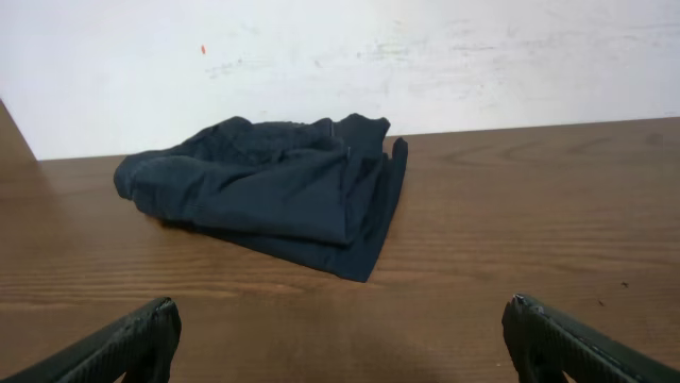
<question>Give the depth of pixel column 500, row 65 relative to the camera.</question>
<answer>21.9 inches</answer>
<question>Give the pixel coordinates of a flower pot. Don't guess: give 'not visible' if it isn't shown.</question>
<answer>not visible</answer>
